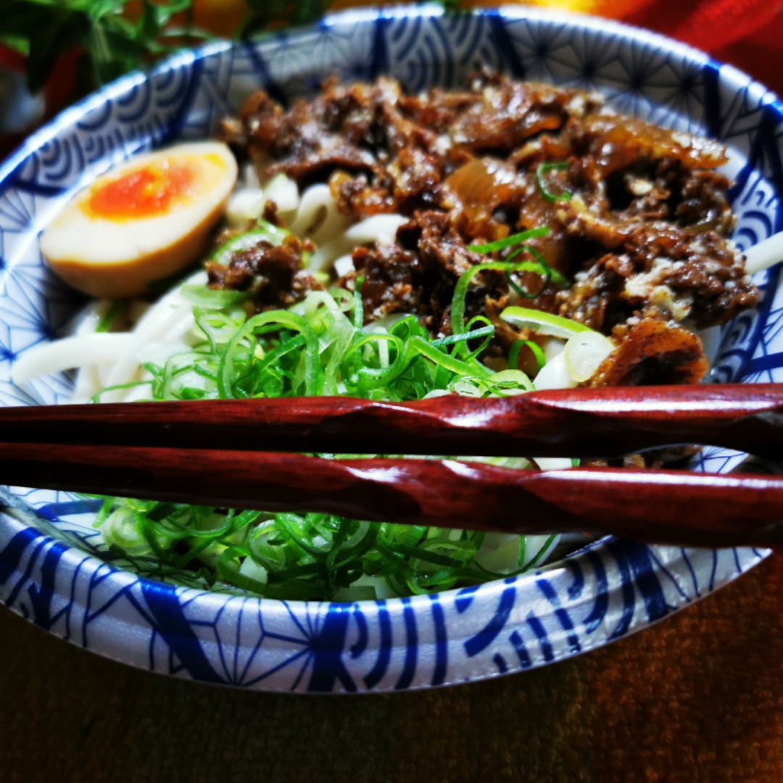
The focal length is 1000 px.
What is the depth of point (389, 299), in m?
0.223
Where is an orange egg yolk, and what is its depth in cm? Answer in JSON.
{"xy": [145, 191], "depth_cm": 25.2}
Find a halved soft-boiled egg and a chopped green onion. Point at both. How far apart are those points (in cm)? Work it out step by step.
Halved soft-boiled egg: pixel (141, 220), depth ≈ 24.7 cm
Chopped green onion: pixel (542, 322), depth ≈ 21.1 cm
Difference across the image ≈ 9.8 cm
Depth difference = 24.7 - 21.1 = 3.6 cm
Total distance = sqrt(difference across the image^2 + depth difference^2) = sqrt(9.8^2 + 3.6^2) = 10.4 cm
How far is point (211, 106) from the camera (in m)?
0.275
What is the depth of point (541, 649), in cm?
17.5
